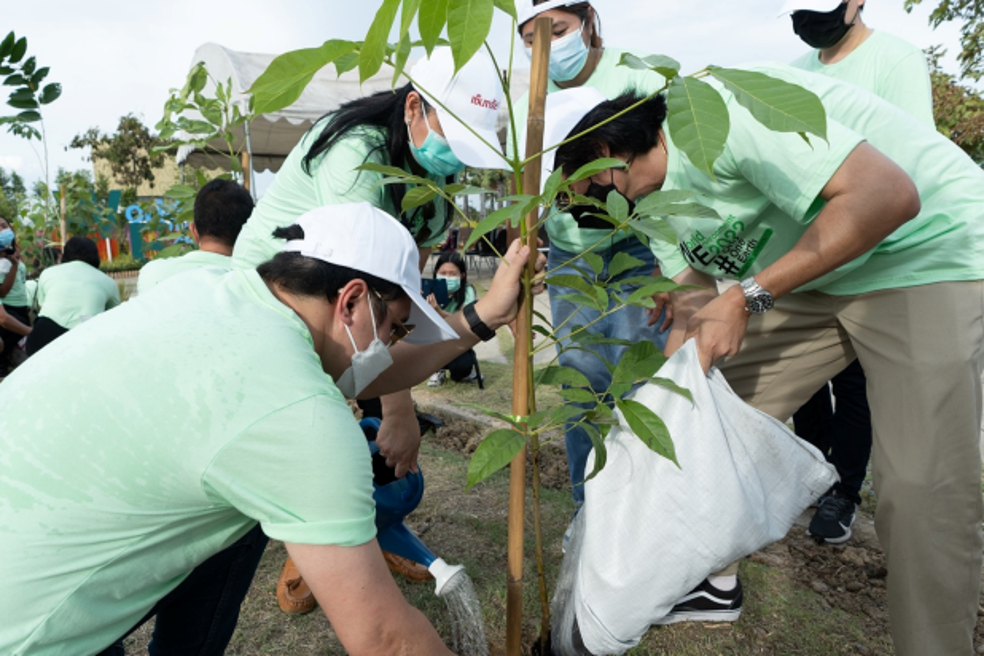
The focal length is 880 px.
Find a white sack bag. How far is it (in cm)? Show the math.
Position in the image: (679, 510)
Endpoints: (554, 650), (765, 414)
Apparent size = sqrt((765 - 554)^2 + (650 - 414)^2) = 317 px
Real size: about 56.7 cm
Depth = focal length * real size / apparent size = 880 * 56.7 / 317 = 157.4 cm
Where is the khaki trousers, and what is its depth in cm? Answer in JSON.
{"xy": [906, 449], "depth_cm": 169.7}
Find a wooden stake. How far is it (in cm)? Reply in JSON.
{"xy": [524, 365], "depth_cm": 153.5}
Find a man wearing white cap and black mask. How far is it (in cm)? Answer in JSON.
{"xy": [894, 83], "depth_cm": 241.7}
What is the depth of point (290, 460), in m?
1.152
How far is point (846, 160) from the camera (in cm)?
156.4
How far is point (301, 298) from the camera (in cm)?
133.6
